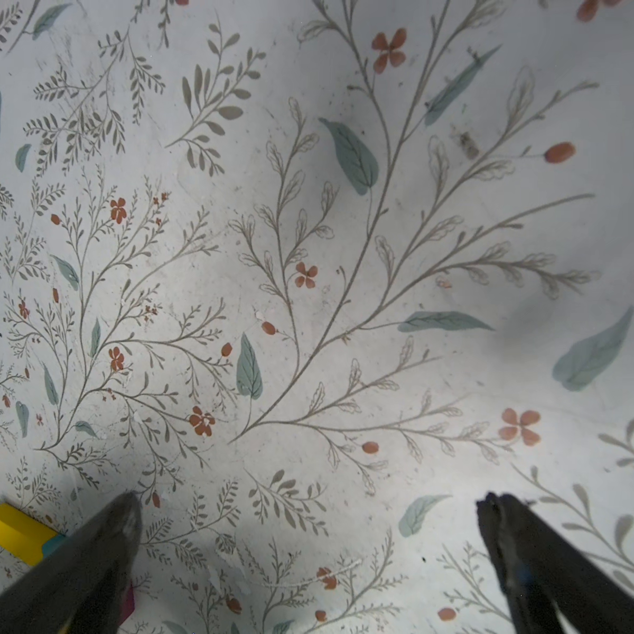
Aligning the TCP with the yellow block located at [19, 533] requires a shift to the left.
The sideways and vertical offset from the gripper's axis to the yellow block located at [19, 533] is 10.6 inches left and 8.5 inches down.
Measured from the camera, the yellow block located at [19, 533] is 12.3 inches away.
